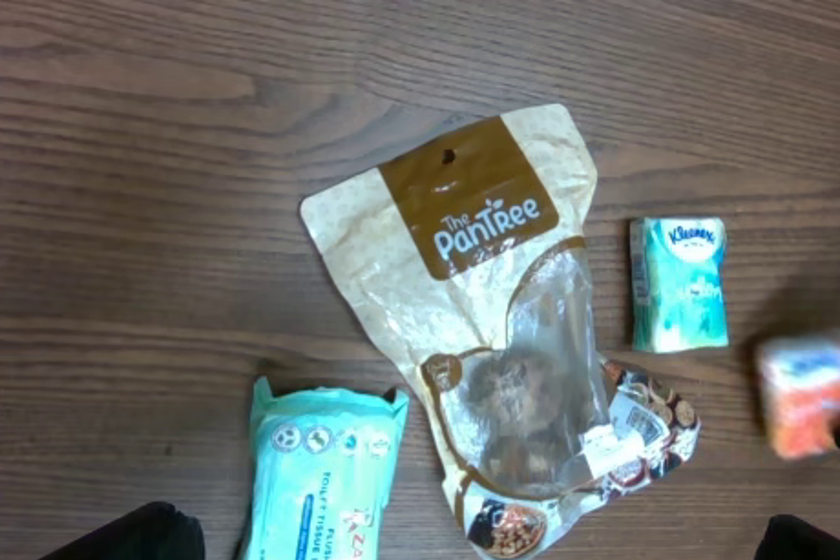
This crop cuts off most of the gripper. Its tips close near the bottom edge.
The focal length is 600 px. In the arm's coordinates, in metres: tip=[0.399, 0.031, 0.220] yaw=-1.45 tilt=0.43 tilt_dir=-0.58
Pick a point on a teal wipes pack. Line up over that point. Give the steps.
Teal wipes pack: at (327, 431)
Where the gripper would land: (348, 338)
Gap right in the image: about -0.013 m
Gap up in the image: about -0.043 m
Image right, in the arm's axes = (cos(yaw), sin(yaw)) = (cos(-1.45), sin(-1.45)) = (0.121, -0.993)
Image up, in the arm's axes = (-sin(yaw), cos(yaw)) = (0.993, 0.121)
Move = gap right * image right + gap up * image up = -0.013 * (0.121, -0.993) + (-0.043) * (0.993, 0.121) = (-0.044, 0.008) m
New position = tip + move = (0.399, 0.031) + (-0.044, 0.008) = (0.355, 0.039) m
Length of the move = sqrt((-0.044)^2 + 0.008^2) = 0.045 m
Lined up before the move (within 0.02 m)? 0.045 >= 0.02, so no
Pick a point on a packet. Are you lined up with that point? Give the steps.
Packet: at (676, 245)
Where the gripper would land: (348, 338)
Gap right in the image: about 0.173 m
Gap up in the image: about 0.050 m
Image right, in the arm's axes = (cos(yaw), sin(yaw)) = (cos(-1.45), sin(-1.45)) = (0.121, -0.993)
Image up, in the arm's axes = (-sin(yaw), cos(yaw)) = (0.993, 0.121)
Move = gap right * image right + gap up * image up = 0.173 * (0.121, -0.993) + 0.050 * (0.993, 0.121) = (0.071, -0.166) m
New position = tip + move = (0.399, 0.031) + (0.071, -0.166) = (0.470, -0.135) m
Length of the move = sqrt(0.071^2 + (-0.166)^2) = 0.181 m
Lined up (within 0.02 m)? 0.181 >= 0.02, so no
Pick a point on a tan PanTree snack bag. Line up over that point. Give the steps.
Tan PanTree snack bag: at (444, 230)
Where the gripper would land: (348, 338)
Gap right in the image: about 0.043 m
Gap up in the image: about 0.056 m
Image right, in the arm's axes = (cos(yaw), sin(yaw)) = (cos(-1.45), sin(-1.45)) = (0.121, -0.993)
Image up, in the arm's axes = (-sin(yaw), cos(yaw)) = (0.993, 0.121)
Move = gap right * image right + gap up * image up = 0.043 * (0.121, -0.993) + 0.056 * (0.993, 0.121) = (0.061, -0.036) m
New position = tip + move = (0.399, 0.031) + (0.061, -0.036) = (0.460, -0.005) m
Length of the move = sqrt(0.061^2 + (-0.036)^2) = 0.071 m
Lined up before the move (within 0.02 m)? 0.071 >= 0.02, so no
